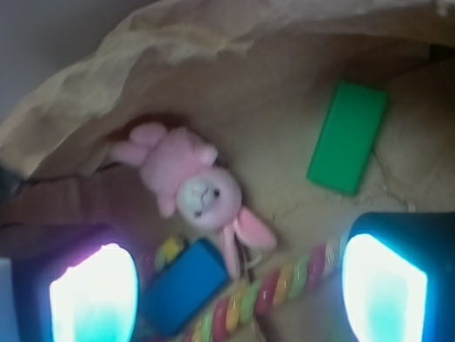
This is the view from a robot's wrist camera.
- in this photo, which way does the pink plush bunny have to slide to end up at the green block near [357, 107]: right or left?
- right
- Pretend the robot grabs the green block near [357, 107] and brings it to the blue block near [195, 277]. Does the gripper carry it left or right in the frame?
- left
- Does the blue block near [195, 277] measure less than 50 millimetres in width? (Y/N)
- Y
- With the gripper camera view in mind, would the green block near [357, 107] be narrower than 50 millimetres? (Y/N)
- Y
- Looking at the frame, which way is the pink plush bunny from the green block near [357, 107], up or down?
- down
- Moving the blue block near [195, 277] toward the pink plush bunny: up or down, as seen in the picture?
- up
